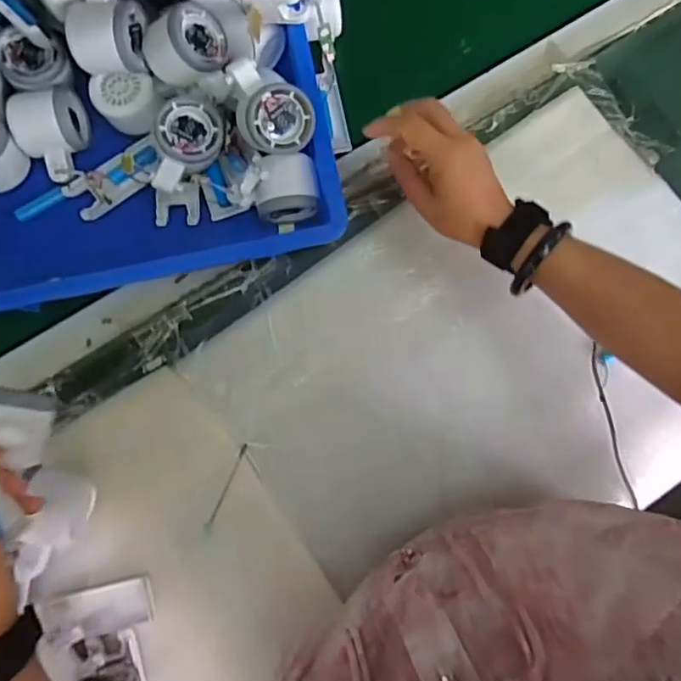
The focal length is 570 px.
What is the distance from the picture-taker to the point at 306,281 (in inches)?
21.71

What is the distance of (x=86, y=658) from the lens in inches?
20.87

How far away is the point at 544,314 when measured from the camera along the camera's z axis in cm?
52.4

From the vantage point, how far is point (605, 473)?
53.6 cm

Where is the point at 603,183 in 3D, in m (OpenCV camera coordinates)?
(0.264, -0.159, 0.542)

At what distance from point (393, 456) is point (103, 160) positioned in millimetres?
405

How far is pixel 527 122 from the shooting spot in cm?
55.7

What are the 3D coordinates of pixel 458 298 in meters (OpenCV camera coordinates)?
(0.117, -0.044, 0.549)

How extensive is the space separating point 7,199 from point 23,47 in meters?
0.138

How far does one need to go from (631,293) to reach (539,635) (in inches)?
8.95

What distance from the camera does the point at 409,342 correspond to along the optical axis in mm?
566

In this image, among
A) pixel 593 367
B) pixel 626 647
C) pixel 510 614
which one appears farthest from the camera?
pixel 593 367

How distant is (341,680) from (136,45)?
1.637 ft

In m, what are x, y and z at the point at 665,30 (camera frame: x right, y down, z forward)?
(0.348, -0.332, 0.556)

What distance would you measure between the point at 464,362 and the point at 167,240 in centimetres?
31.0

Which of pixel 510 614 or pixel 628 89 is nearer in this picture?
pixel 510 614

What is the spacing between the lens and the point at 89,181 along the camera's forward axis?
54.1cm

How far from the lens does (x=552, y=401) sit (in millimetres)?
544

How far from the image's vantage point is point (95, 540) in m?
0.549

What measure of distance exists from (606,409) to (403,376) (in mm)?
190

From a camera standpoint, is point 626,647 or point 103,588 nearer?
point 626,647

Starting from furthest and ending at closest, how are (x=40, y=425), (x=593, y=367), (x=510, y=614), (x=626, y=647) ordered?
1. (x=593, y=367)
2. (x=40, y=425)
3. (x=510, y=614)
4. (x=626, y=647)

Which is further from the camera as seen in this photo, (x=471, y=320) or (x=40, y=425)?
(x=471, y=320)
